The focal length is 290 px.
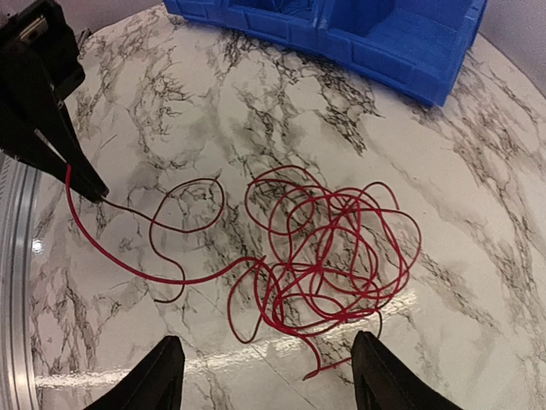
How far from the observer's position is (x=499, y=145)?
24.3 centimetres

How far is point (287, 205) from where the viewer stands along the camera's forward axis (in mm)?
249

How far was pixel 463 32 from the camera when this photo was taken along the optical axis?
18.9cm

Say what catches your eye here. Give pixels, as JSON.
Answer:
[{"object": "bin", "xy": [357, 35]}]

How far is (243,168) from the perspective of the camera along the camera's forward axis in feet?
0.896

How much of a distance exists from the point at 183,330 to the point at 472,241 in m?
0.250

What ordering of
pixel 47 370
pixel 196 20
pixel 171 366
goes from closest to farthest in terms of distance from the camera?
1. pixel 171 366
2. pixel 47 370
3. pixel 196 20

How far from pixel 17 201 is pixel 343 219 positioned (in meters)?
0.426

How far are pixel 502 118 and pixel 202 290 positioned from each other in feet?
1.215

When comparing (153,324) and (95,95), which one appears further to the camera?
(95,95)

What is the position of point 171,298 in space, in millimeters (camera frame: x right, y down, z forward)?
(-77, 78, 226)

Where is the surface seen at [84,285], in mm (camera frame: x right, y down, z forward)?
(-176, 80, 241)

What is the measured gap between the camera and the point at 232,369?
194mm

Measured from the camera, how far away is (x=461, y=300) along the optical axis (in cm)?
18.8

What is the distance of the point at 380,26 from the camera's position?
13.87 inches

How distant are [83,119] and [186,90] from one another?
170mm

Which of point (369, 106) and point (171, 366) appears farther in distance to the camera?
point (369, 106)

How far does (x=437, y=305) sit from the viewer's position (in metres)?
0.191
